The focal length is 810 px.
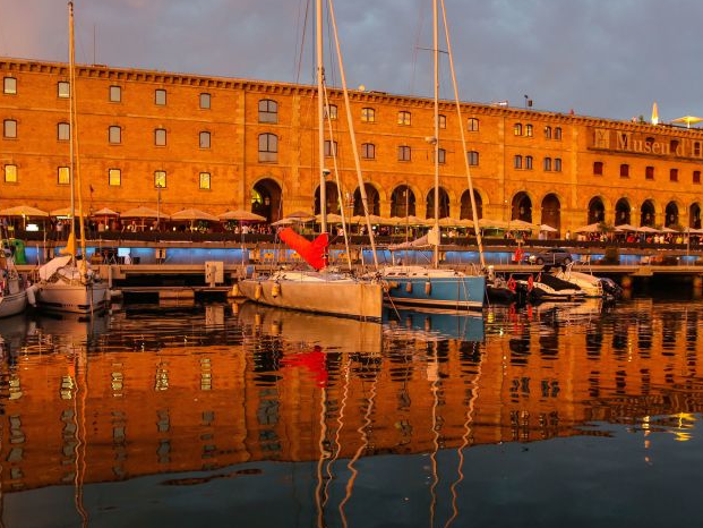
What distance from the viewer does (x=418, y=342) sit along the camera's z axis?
19994 mm

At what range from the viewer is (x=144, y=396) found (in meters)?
12.7

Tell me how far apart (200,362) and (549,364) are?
23.3 ft

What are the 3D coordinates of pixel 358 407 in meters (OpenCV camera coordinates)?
(0.10, 2.03, 11.50)

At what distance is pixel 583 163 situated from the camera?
203 ft

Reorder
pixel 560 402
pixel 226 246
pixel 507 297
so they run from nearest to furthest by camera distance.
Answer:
pixel 560 402 < pixel 507 297 < pixel 226 246

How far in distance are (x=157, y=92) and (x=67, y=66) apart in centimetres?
510

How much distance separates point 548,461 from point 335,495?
95.3 inches

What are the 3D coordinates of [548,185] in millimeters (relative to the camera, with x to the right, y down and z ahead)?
(14820, -5937, 60424)

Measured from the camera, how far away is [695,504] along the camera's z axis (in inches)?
267

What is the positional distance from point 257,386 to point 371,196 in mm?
42027

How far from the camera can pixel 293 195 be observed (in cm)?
5293

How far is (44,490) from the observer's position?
7610mm

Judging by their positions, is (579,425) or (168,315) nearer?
(579,425)

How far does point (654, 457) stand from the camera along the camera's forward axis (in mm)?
8365

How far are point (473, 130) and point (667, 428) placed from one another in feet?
162

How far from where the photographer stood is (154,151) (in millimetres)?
50626

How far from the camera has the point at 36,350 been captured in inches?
749

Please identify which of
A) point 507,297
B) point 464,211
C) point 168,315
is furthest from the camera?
point 464,211

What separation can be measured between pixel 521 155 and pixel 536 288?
2362cm

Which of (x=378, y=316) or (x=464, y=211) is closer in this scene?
(x=378, y=316)

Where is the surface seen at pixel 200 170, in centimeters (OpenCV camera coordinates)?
(-915, -570, 5128)

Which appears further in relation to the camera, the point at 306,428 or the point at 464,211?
the point at 464,211
